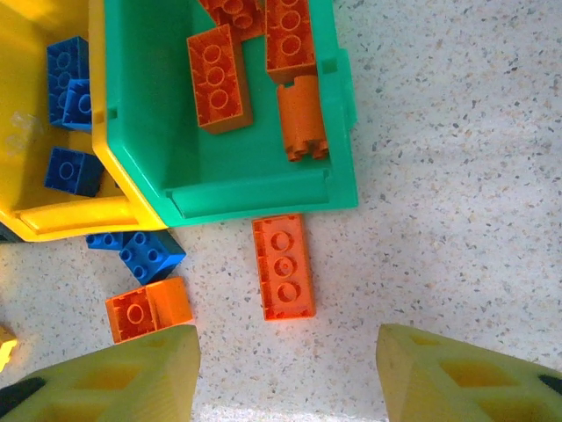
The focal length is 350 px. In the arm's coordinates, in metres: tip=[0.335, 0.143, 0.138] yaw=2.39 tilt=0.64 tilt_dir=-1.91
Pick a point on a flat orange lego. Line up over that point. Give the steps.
Flat orange lego: pixel (284, 266)
Spot straight below the gripper: (346, 293)
Error right in the image ≈ -0.037 m
Error up in the image ≈ 0.018 m
Image right, in the arm's axes = (cos(yaw), sin(yaw)) = (cos(2.39), sin(2.39)) = (-0.731, 0.683)
Image up, in the arm's axes = (-sin(yaw), cos(yaw)) = (-0.683, -0.731)
Move = error right * image right + error up * image up = -0.037 * (-0.731, 0.683) + 0.018 * (-0.683, -0.731) = (0.015, -0.038) m
Target = tip + move = (0.335, 0.143) + (0.015, -0.038) = (0.350, 0.105) m
Length of the move = sqrt(0.015^2 + (-0.038)^2) = 0.041 m
Lined up to begin with (within 0.02 m)? 0.041 >= 0.02, so no
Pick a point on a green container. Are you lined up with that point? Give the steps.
Green container: pixel (254, 189)
Spot straight below the gripper: (346, 293)
Error right in the image ≈ -0.043 m
Error up in the image ≈ 0.060 m
Image right, in the arm's axes = (cos(yaw), sin(yaw)) = (cos(2.39), sin(2.39)) = (-0.731, 0.683)
Image up, in the arm's axes = (-sin(yaw), cos(yaw)) = (-0.683, -0.731)
Move = error right * image right + error up * image up = -0.043 * (-0.731, 0.683) + 0.060 * (-0.683, -0.731) = (-0.010, -0.073) m
Target = tip + move = (0.335, 0.143) + (-0.010, -0.073) = (0.325, 0.070) m
Length of the move = sqrt((-0.010)^2 + (-0.073)^2) = 0.074 m
Lined up (within 0.02 m)? 0.074 >= 0.02, so no
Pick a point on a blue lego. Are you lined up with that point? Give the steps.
Blue lego: pixel (149, 253)
Spot straight below the gripper: (346, 293)
Error right in the image ≈ -0.127 m
Error up in the image ≈ 0.026 m
Image right, in the arm's axes = (cos(yaw), sin(yaw)) = (cos(2.39), sin(2.39)) = (-0.731, 0.683)
Image up, in the arm's axes = (-sin(yaw), cos(yaw)) = (-0.683, -0.731)
Move = error right * image right + error up * image up = -0.127 * (-0.731, 0.683) + 0.026 * (-0.683, -0.731) = (0.075, -0.106) m
Target = tip + move = (0.335, 0.143) + (0.075, -0.106) = (0.410, 0.037) m
Length of the move = sqrt(0.075^2 + (-0.106)^2) = 0.130 m
Lined up (within 0.02 m)? 0.130 >= 0.02, so no
